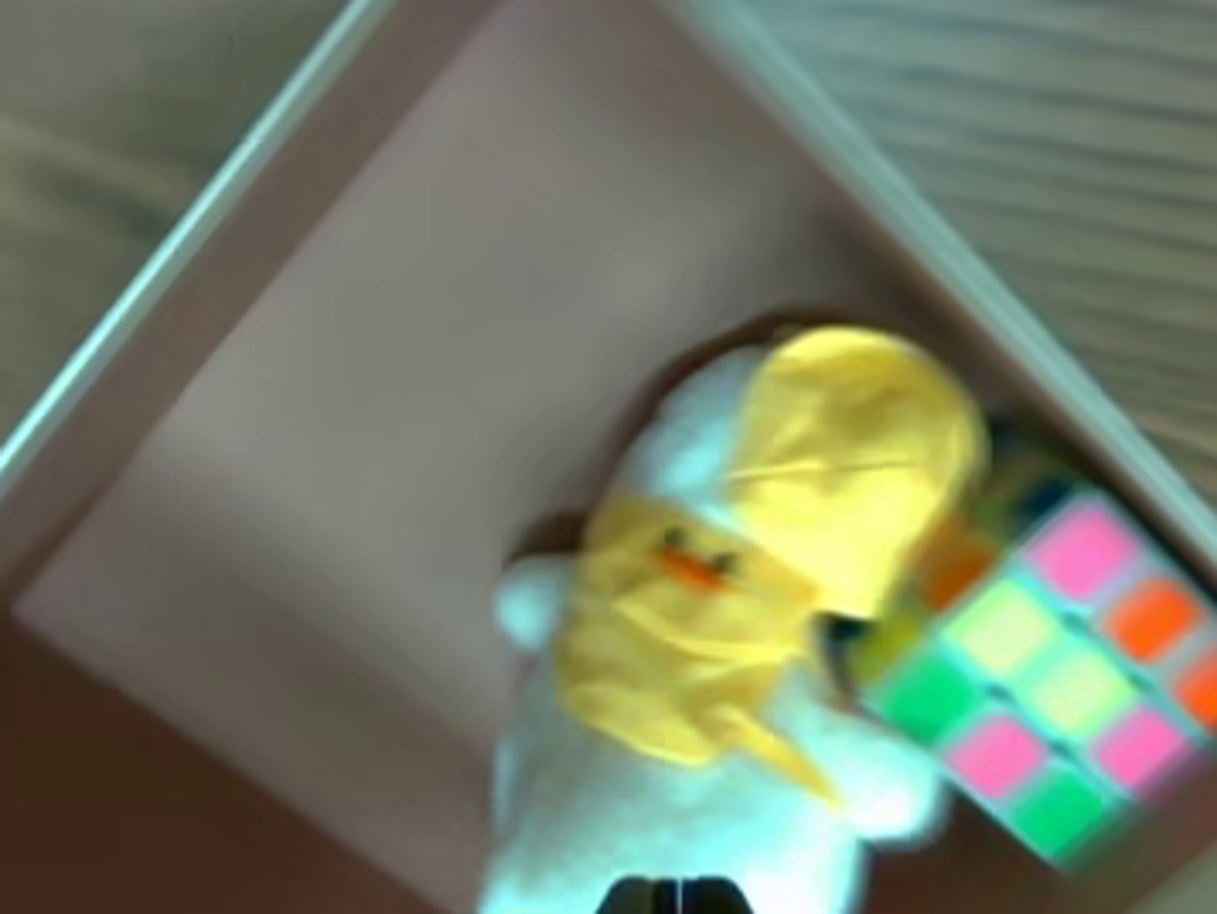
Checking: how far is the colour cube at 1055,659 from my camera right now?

It's about 198mm away.

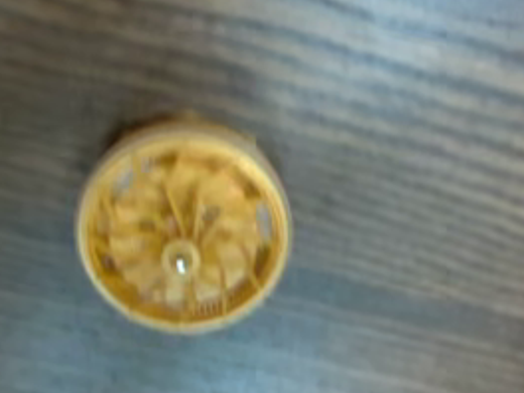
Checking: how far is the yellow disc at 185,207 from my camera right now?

It's about 150mm away.

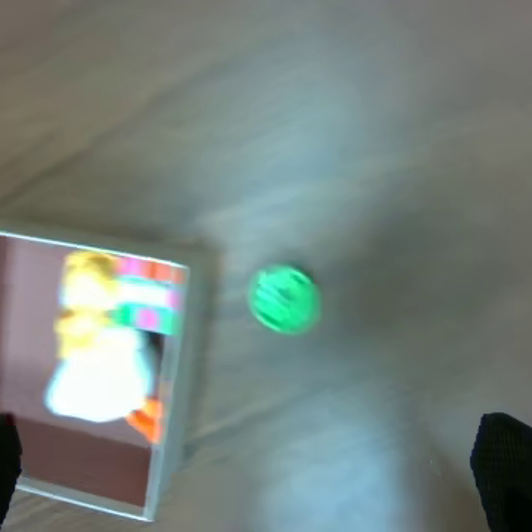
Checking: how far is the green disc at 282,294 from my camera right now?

It's about 375mm away.

